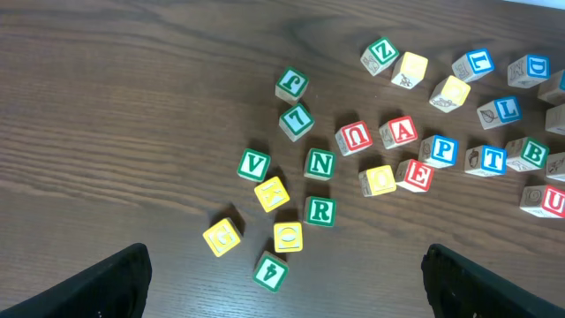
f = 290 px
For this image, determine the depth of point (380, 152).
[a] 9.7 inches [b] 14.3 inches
[b]
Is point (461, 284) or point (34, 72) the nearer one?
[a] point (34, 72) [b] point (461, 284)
[b]
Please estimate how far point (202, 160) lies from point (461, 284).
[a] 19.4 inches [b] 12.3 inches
[b]
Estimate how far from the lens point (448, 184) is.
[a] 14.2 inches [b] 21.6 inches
[a]
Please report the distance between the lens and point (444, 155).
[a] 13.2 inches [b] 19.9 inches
[a]
